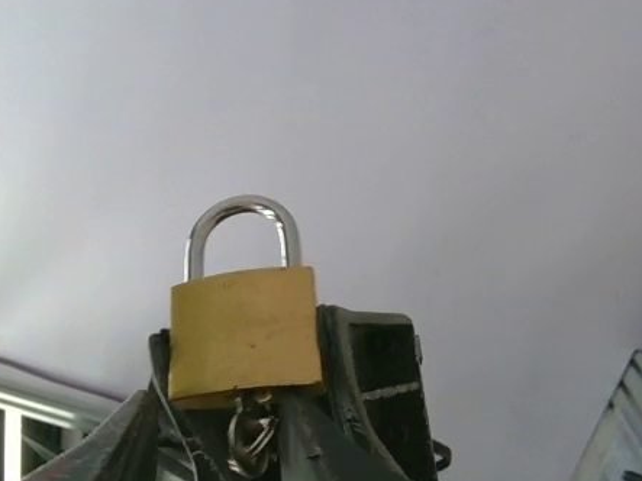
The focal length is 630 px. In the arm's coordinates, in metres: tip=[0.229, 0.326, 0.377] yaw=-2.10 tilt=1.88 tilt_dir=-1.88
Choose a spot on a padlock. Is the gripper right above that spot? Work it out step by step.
Padlock: at (245, 345)
Where the gripper would land: (222, 399)
Gap right in the image ≈ 0.012 m
Gap up in the image ≈ -0.008 m (measured parallel to the ground, though from here the point appears above the landing spot)
Image right, in the arm's axes = (cos(yaw), sin(yaw)) = (cos(-2.10), sin(-2.10)) = (-0.505, -0.863)
Image up, in the arm's axes = (-sin(yaw), cos(yaw)) = (0.863, -0.505)
Move = gap right · image right + gap up · image up = 0.012 · (-0.505, -0.863) + (-0.008) · (0.863, -0.505) = (-0.013, -0.006) m
Goal = tip + move = (0.229, 0.326) + (-0.013, -0.006) = (0.216, 0.320) m
Distance to move = √((-0.013)² + (-0.006)²) = 0.014 m
Lined up (within 0.02 m)? 0.014 < 0.02, so yes
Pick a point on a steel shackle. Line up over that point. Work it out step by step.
Steel shackle: at (292, 258)
Where the gripper would land: (222, 399)
Gap right in the image ≈ 0.041 m
Gap up in the image ≈ -0.003 m
Image right, in the arm's axes = (cos(yaw), sin(yaw)) = (cos(-2.10), sin(-2.10)) = (-0.505, -0.863)
Image up, in the arm's axes = (-sin(yaw), cos(yaw)) = (0.863, -0.505)
Move = gap right · image right + gap up · image up = 0.041 · (-0.505, -0.863) + (-0.003) · (0.863, -0.505) = (-0.023, -0.034) m
Goal = tip + move = (0.229, 0.326) + (-0.023, -0.034) = (0.206, 0.292) m
Distance to move = √((-0.023)² + (-0.034)²) = 0.041 m
Lined up already (within 0.02 m)? 0.041 ≥ 0.02, so no
